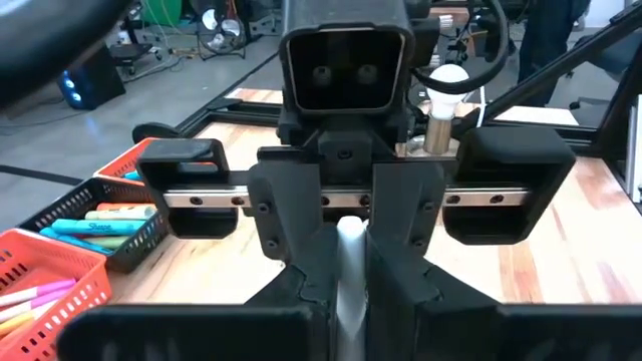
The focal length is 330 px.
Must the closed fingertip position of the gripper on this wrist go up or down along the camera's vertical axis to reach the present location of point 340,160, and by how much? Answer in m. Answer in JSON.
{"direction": "up", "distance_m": 0.029}

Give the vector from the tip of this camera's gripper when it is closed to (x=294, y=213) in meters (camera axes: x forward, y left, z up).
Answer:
(0.020, 0.022, 0.007)

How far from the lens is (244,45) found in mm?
4168

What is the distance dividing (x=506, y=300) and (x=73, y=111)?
382.9 cm

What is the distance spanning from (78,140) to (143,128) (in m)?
2.556

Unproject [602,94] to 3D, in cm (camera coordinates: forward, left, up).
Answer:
(226.1, -196.5, 62.4)

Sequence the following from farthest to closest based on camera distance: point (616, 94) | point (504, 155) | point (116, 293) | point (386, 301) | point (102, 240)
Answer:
point (616, 94), point (102, 240), point (116, 293), point (504, 155), point (386, 301)

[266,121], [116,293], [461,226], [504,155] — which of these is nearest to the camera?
[504,155]

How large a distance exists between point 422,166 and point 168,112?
3182 mm

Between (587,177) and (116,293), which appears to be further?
(587,177)

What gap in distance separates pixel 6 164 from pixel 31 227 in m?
2.743

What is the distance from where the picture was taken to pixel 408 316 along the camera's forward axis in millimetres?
64

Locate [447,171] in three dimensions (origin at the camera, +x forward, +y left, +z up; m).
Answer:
(0.149, -0.057, 0.005)

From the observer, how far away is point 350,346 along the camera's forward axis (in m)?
0.092

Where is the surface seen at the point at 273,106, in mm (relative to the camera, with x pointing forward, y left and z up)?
(716, 110, 169)

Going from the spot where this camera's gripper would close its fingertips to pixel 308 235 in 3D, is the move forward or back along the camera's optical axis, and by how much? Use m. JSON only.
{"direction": "forward", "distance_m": 0.020}

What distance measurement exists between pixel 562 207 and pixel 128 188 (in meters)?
0.590

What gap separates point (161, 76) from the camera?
373.5cm

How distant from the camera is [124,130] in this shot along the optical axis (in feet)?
8.753

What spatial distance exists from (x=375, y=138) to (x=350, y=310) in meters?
0.077

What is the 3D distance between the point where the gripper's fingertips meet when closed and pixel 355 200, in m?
0.042

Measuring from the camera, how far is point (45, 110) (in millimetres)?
3114

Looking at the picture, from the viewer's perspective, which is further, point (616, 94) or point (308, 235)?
point (616, 94)

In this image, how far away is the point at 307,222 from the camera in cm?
13.0

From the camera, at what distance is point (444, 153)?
530mm

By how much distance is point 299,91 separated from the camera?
0.138 meters
